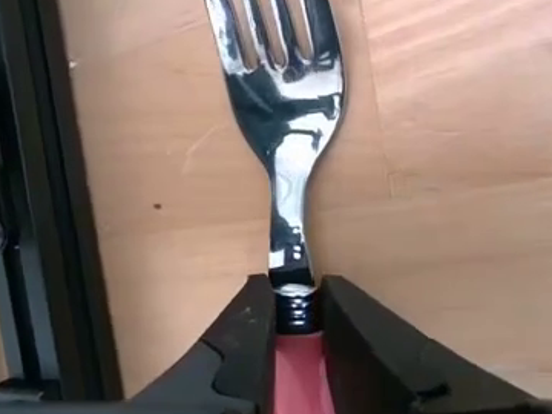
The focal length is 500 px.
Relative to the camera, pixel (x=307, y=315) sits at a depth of 10.1 centimetres.
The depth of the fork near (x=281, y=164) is 10.4 centimetres.
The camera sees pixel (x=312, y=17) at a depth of 10.0 centimetres.
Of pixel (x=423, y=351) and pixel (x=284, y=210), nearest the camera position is pixel (x=423, y=351).
